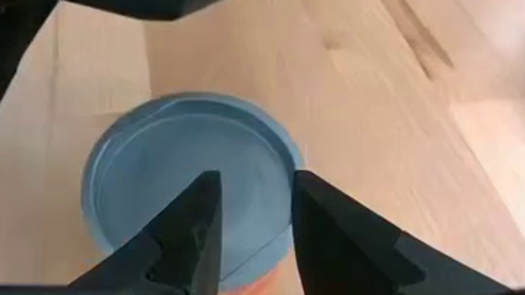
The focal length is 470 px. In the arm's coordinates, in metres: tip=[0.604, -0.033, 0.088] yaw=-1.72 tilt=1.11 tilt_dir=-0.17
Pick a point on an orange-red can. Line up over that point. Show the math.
Orange-red can: at (178, 167)
Going straight down, the gripper lands at: (248, 222)
Error right in the picture ≈ -0.019 m
Error up in the picture ≈ 0.016 m
Picture right, in the arm's axes = (cos(yaw), sin(yaw)) = (cos(-1.72), sin(-1.72)) = (-0.149, -0.989)
Picture up, in the arm's axes = (-sin(yaw), cos(yaw)) = (0.989, -0.149)
Move = error right × picture right + error up × picture up = -0.019 × (-0.149, -0.989) + 0.016 × (0.989, -0.149) = (0.019, 0.016) m
Goal = tip + move = (0.604, -0.033) + (0.019, 0.016) = (0.623, -0.017) m
Distance to move = √(0.019² + 0.016²) = 0.025 m
Lined up before the move (within 0.02 m)? 0.025 ≥ 0.02, so no
